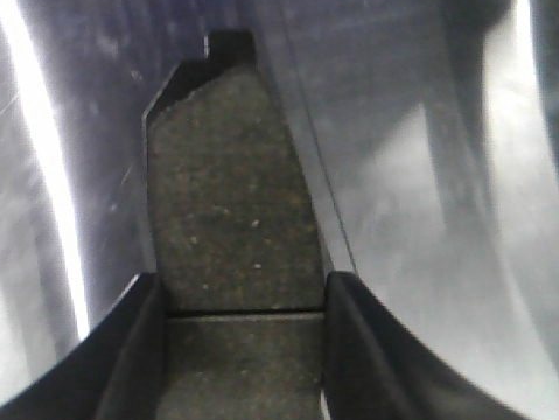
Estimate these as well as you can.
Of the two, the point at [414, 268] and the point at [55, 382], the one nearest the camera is the point at [55, 382].
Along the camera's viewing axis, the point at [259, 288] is one hundred sixteen millimetres out.
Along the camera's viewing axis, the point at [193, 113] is one hundred ten millimetres out.
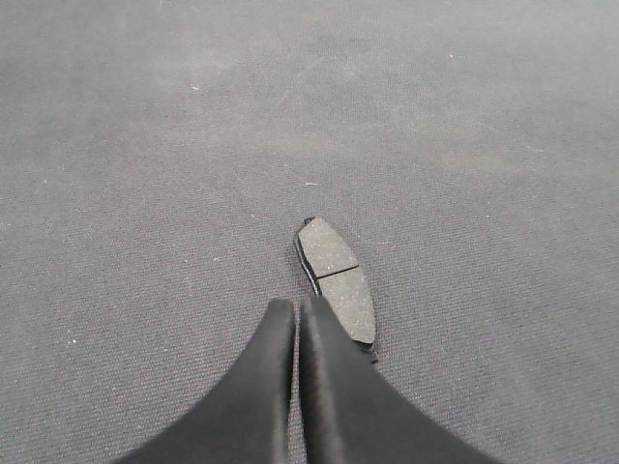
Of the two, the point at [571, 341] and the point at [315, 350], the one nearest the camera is the point at [315, 350].
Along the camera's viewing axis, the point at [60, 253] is three hundred twenty-six millimetres out.
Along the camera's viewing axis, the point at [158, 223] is three hundred forty-six millimetres out.
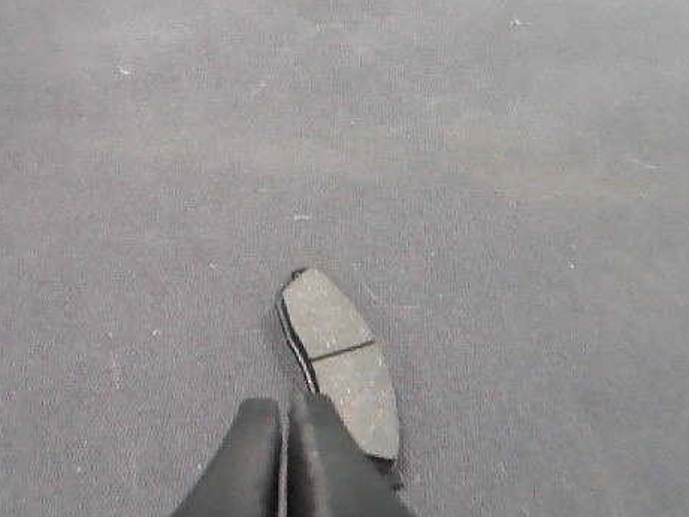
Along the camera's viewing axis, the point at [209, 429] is two hundred ninety-nine millimetres out.
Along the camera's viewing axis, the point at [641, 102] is five hundred twenty-four millimetres out.
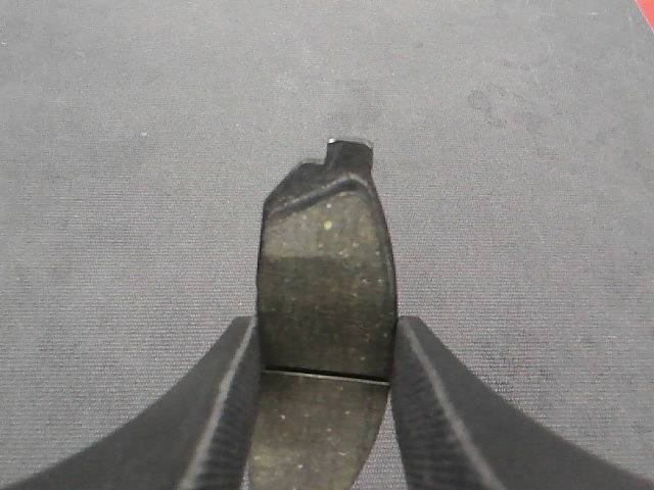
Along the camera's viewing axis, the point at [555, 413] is two hundred ninety-five millimetres out.
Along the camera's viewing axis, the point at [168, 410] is seventy-seven millimetres out.
